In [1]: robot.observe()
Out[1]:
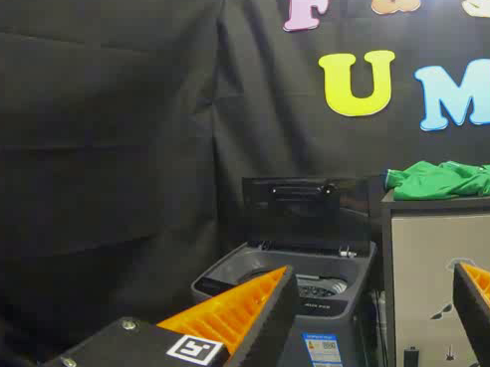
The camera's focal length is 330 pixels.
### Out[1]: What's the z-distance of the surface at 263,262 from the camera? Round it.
Looking through the camera, the surface at 263,262 is about 89 centimeters away.

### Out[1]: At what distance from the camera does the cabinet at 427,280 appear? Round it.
The cabinet at 427,280 sits 48 centimeters from the camera.

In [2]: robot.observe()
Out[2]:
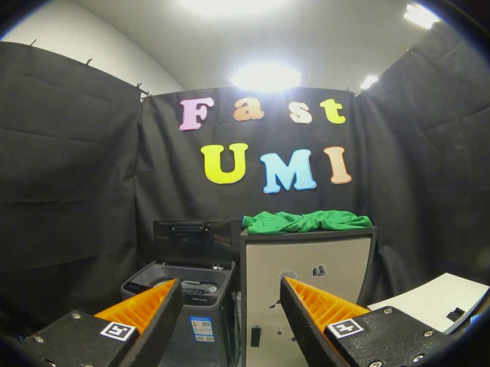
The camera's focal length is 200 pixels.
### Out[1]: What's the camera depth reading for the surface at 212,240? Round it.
The photo places the surface at 212,240 at a depth of 131 centimeters.

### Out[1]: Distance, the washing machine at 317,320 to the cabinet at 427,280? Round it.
The direct distance between the washing machine at 317,320 and the cabinet at 427,280 works out to 22 centimeters.

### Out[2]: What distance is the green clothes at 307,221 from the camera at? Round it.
The distance from the camera to the green clothes at 307,221 is 53 centimeters.

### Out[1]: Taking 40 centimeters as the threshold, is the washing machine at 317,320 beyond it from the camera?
Yep.

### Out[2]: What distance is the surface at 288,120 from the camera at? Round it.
In camera coordinates, the surface at 288,120 has a depth of 148 centimeters.

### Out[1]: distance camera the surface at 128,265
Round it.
From the lens, the surface at 128,265 is about 103 centimeters away.

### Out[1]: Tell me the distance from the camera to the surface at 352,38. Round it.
From the lens, the surface at 352,38 is about 124 centimeters away.

